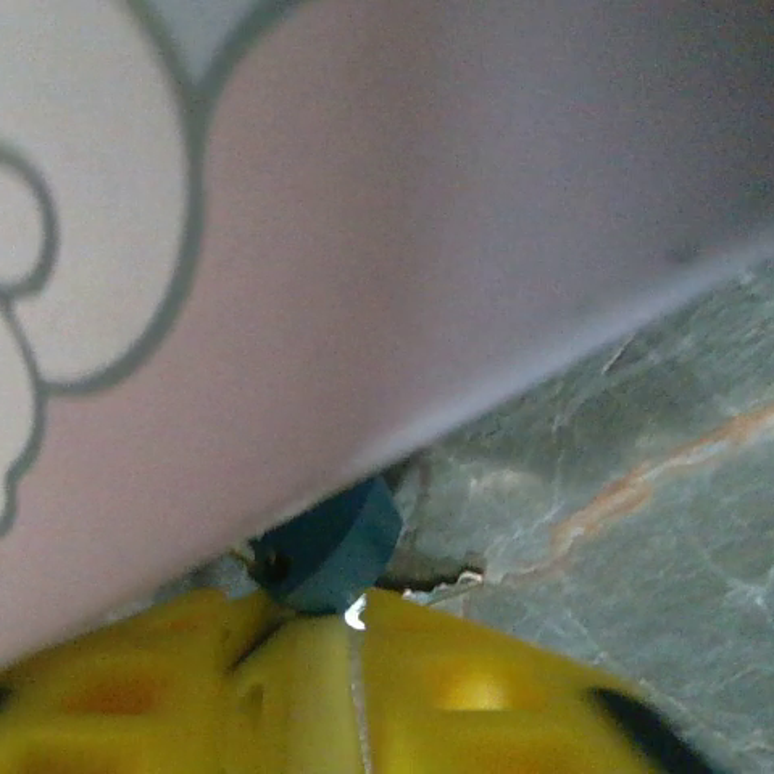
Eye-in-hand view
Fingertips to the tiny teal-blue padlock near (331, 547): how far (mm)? 13 millimeters.
